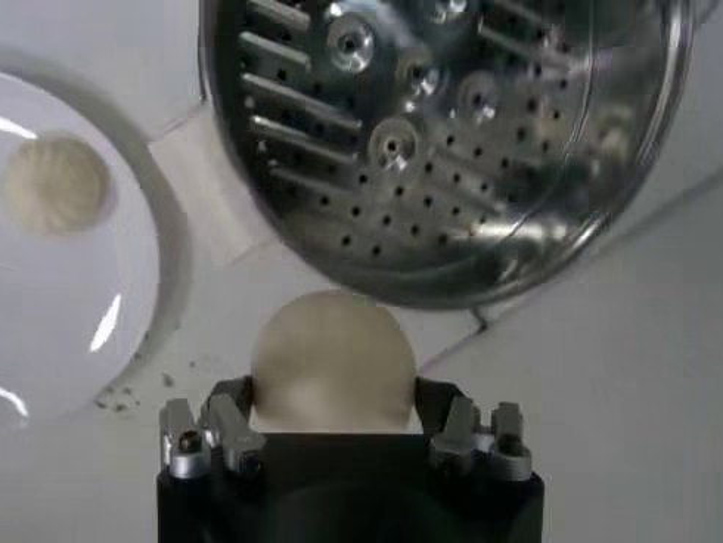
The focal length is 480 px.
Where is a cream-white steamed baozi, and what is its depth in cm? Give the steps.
Position in the image: (58, 171)
Edge pixels: (3, 185), (106, 185)
Span in pixels = 106 - 3 = 103 px
True span ≈ 9.1 cm
Depth = focal length * true span / span in pixels = 480 * 9.1 / 103 = 42.4 cm
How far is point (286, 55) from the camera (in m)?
0.316
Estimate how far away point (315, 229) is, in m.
0.350
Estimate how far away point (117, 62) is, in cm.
42.0
